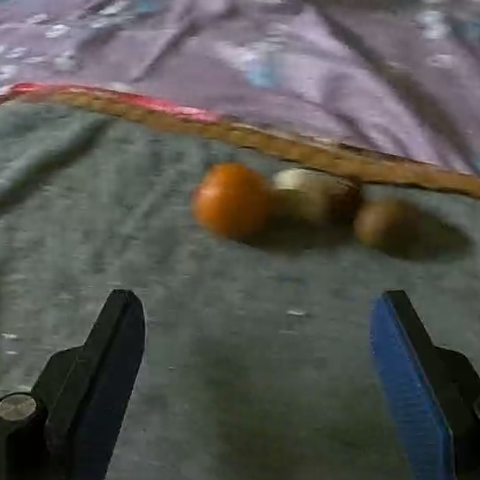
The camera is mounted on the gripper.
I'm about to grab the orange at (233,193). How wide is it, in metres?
0.034 m
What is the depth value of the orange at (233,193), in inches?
9.4 in
